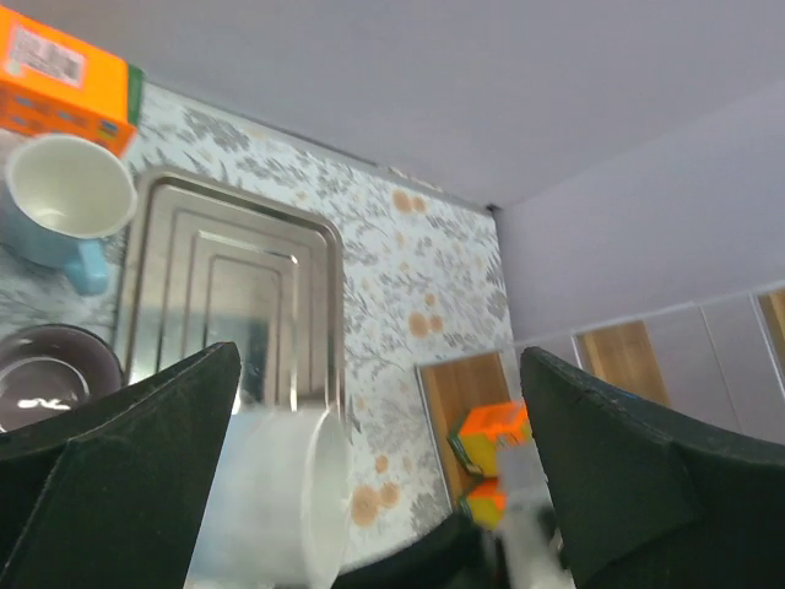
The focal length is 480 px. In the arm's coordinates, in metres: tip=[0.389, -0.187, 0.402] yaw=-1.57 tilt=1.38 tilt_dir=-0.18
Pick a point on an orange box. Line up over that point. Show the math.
Orange box: pixel (61, 85)
Where the gripper would land: (85, 456)
Error right in the picture ≈ -0.105 m
Error up in the picture ≈ 0.285 m
Picture right, in the arm's axes = (cos(yaw), sin(yaw)) = (cos(-1.57), sin(-1.57)) = (0.001, -1.000)
Picture up, in the arm's axes = (-sin(yaw), cos(yaw)) = (1.000, 0.001)
Move = error right * picture right + error up * picture up = -0.105 * (0.001, -1.000) + 0.285 * (1.000, 0.001) = (0.285, 0.105) m
Target = tip + move = (0.389, -0.187) + (0.285, 0.105) = (0.674, -0.082) m
Distance to move = sqrt(0.285^2 + 0.105^2) = 0.304 m
Lined up before moving (within 0.02 m)? 0.304 >= 0.02, so no
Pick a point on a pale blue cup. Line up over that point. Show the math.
Pale blue cup: pixel (69, 195)
Where the gripper would land: (85, 456)
Error right in the picture ≈ -0.075 m
Error up in the picture ≈ 0.189 m
Picture right, in the arm's axes = (cos(yaw), sin(yaw)) = (cos(-1.57), sin(-1.57)) = (0.001, -1.000)
Picture up, in the arm's axes = (-sin(yaw), cos(yaw)) = (1.000, 0.001)
Move = error right * picture right + error up * picture up = -0.075 * (0.001, -1.000) + 0.189 * (1.000, 0.001) = (0.189, 0.075) m
Target = tip + move = (0.389, -0.187) + (0.189, 0.075) = (0.578, -0.112) m
Distance to move = sqrt(0.189^2 + 0.075^2) = 0.203 m
Lined up before moving (within 0.02 m)? 0.203 >= 0.02, so no
